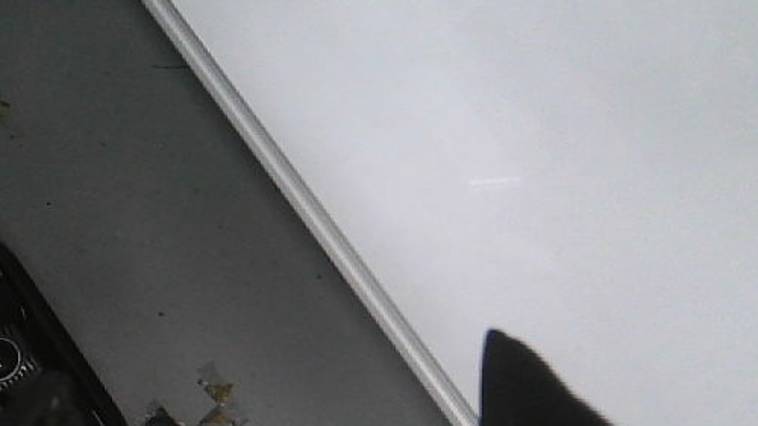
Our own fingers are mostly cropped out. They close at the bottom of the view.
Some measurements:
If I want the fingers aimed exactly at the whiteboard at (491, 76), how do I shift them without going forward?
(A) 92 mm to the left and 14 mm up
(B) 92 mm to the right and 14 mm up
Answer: B
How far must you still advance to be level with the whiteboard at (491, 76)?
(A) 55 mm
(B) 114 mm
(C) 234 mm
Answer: C
